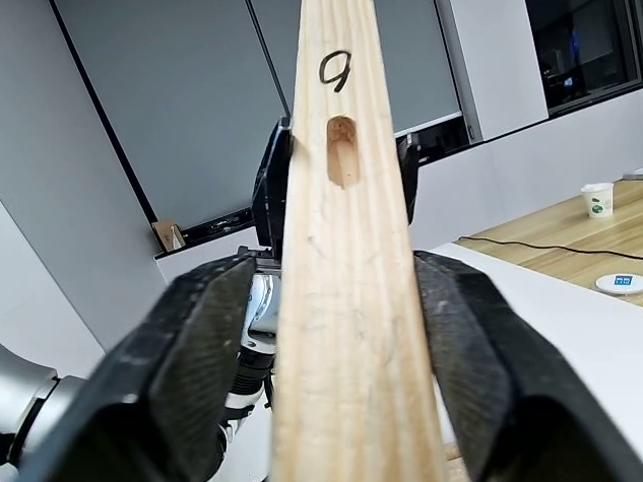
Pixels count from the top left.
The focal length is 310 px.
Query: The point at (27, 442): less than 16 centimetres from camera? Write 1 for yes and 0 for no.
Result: 0
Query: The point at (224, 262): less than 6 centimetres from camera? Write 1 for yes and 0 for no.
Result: 0
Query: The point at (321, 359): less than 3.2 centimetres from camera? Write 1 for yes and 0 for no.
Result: 0
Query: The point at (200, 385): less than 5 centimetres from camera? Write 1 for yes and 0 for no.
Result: 0
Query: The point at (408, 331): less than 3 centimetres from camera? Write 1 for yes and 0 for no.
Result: 0
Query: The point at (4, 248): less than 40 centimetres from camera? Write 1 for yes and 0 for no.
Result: 0
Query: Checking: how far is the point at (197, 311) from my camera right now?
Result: Close to 6.7 centimetres.
